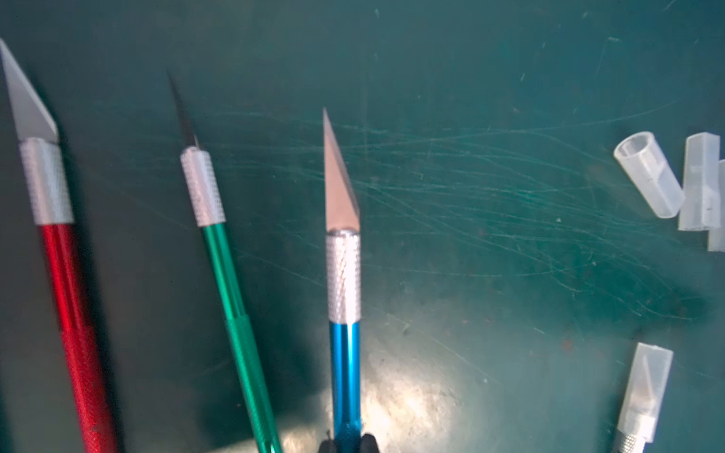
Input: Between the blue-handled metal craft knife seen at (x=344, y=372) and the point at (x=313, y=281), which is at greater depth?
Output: The point at (x=313, y=281).
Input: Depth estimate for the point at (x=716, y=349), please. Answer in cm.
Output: ~16.6 centimeters.
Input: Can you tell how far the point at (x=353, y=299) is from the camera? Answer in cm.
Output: ~8.9 centimeters.
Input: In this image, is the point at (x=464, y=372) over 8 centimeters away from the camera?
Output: Yes.
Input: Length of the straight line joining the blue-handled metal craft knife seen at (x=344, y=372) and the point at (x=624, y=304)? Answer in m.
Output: ~0.137 meters.
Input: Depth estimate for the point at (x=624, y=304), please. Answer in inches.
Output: ~5.8 inches.
